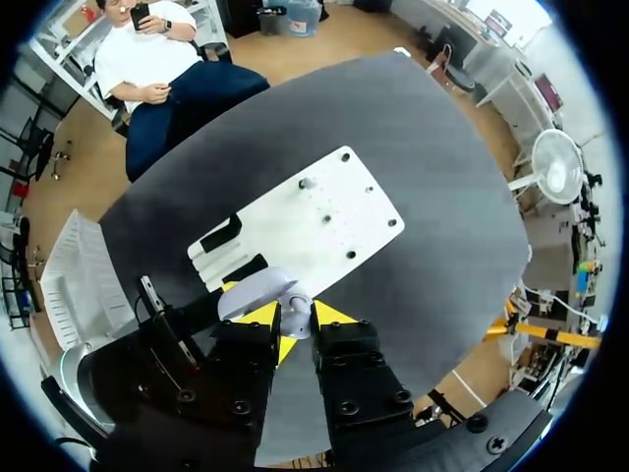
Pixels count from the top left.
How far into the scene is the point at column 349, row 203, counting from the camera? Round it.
0.30 meters from the camera.

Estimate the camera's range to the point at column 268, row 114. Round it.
Roughly 0.32 meters.

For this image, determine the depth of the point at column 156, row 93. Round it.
Its depth is about 0.53 meters.

